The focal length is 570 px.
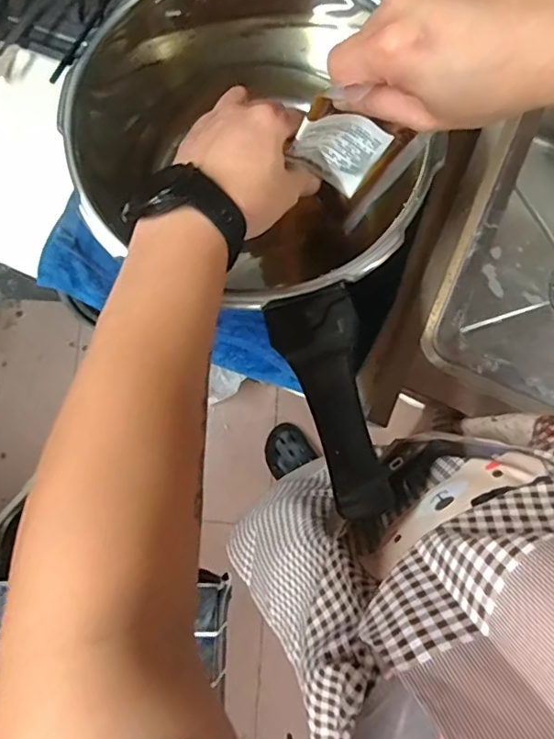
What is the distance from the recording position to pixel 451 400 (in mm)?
584

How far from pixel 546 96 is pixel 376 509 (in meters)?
0.259

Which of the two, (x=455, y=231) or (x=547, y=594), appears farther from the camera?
(x=455, y=231)

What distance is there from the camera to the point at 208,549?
4.013ft

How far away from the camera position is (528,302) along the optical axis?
87.7 cm

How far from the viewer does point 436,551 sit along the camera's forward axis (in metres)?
0.302

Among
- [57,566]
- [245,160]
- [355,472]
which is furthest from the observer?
[355,472]

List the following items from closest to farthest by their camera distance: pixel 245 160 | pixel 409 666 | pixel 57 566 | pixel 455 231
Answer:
pixel 57 566, pixel 409 666, pixel 245 160, pixel 455 231

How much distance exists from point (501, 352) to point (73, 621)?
79.3 centimetres

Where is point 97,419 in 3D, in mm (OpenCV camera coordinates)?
(-77, 21, 249)

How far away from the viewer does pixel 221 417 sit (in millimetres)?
1386

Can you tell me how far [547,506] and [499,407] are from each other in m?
0.270

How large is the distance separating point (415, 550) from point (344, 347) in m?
0.137

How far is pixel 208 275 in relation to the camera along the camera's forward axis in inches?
12.48

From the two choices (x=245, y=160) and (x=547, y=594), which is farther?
(x=245, y=160)

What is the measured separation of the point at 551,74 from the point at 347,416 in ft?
0.777

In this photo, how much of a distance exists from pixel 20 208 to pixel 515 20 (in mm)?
526

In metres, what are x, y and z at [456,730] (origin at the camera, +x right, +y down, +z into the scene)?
(0.060, 0.120, 0.204)

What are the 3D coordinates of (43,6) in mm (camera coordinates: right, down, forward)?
(-262, -407, 599)

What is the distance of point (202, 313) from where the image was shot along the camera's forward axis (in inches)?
12.11

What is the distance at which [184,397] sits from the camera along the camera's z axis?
0.272 meters

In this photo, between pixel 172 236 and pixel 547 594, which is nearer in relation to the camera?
pixel 547 594

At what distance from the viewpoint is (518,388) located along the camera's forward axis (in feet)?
1.948
